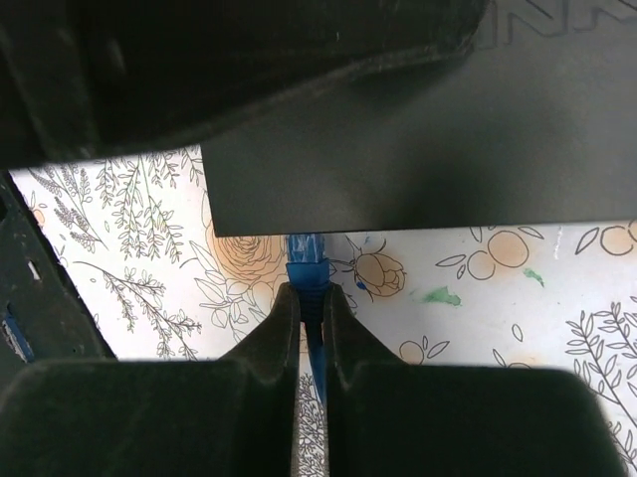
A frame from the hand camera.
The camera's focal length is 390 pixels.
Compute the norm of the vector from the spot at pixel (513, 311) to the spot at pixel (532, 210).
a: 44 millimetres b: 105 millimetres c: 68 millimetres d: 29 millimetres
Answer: a
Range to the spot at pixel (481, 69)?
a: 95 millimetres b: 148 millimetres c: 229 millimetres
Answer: a
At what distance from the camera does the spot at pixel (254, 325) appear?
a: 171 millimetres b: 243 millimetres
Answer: a
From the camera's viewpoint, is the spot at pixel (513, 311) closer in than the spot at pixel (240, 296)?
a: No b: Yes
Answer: b
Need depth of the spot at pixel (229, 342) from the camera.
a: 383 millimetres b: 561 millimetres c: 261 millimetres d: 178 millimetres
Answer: d
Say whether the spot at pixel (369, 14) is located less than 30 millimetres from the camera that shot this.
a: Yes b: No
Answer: b
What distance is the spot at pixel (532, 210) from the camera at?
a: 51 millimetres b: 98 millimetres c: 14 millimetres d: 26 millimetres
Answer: b
